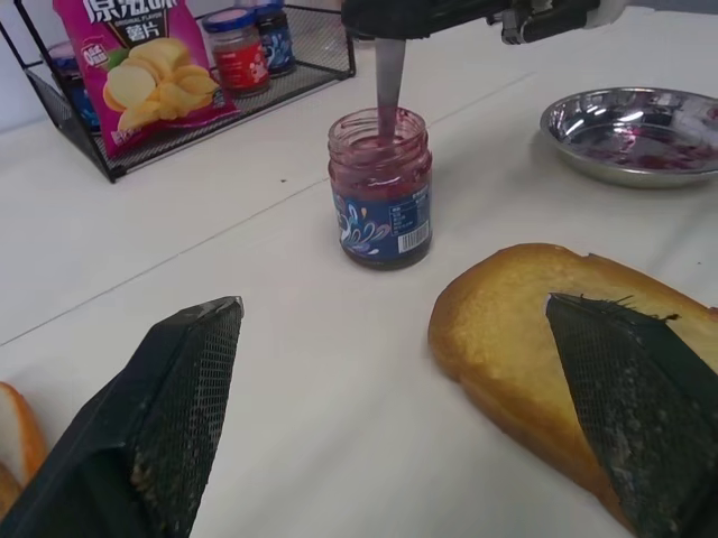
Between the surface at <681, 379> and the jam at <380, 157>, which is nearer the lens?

The surface at <681, 379>

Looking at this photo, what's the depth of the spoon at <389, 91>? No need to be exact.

24 centimeters

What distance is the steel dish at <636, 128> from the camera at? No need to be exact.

35 centimeters

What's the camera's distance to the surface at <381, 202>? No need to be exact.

23 centimeters

